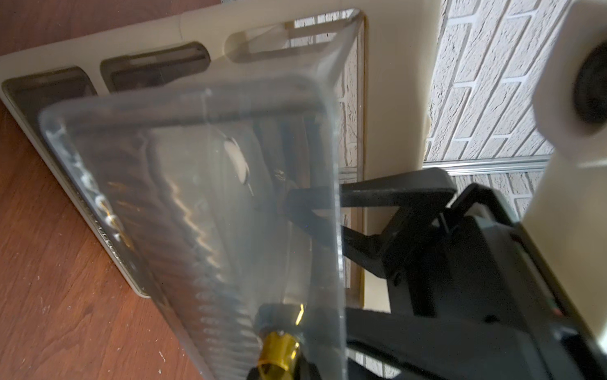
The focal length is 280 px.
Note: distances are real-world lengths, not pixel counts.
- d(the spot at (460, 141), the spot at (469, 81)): 18.9 cm
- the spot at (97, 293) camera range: 22.0 cm
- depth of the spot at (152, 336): 27.8 cm
